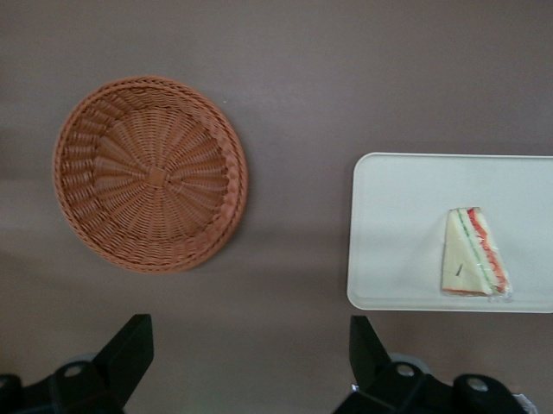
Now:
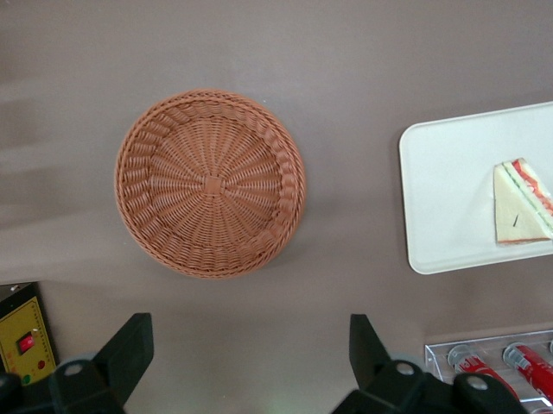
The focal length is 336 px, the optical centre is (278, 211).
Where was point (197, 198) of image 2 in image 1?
[139, 187]
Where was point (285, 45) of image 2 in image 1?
[254, 50]
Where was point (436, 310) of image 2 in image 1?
hidden
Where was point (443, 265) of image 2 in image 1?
[383, 303]
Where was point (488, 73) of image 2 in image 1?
[455, 115]
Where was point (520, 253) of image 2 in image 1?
[464, 305]
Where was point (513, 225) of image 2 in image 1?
[457, 274]
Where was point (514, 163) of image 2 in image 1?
[469, 211]
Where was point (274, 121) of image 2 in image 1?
[223, 121]
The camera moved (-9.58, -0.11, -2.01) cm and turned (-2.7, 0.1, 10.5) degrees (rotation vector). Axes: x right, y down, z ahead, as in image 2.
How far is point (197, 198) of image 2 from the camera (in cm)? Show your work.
Match in image 1: (139, 187)
Lens distortion: small
Without the rotation = (139, 187) rotated by (2.7, -0.1, -10.5) degrees = (134, 197)
Disparity in x = 134 - 197 = -63 px
Pixels from centre = 134 - 278 = -144 px
Depth = (focal length × move right - pixels from centre × move ahead) / disparity = (336 × (-9.58) - (-144) × (-2.01)) / (-63) = (-3218.88 - 289.44) / (-63) = -3508.32 / (-63) = 55.7 cm
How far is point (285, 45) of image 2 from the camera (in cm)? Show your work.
Match in image 1: (254, 50)
Lens distortion: small
Without the rotation = (254, 50) rotated by (2.7, -0.1, -10.5) degrees = (222, 37)
Disparity in x = 222 - 285 = -63 px
Pixels from centre = 222 - 278 = -56 px
Depth = (focal length × move right - pixels from centre × move ahead) / disparity = (336 × (-9.58) - (-56) × (-2.01)) / (-63) = (-3218.88 - 112.56) / (-63) = -3331.44 / (-63) = 52.9 cm
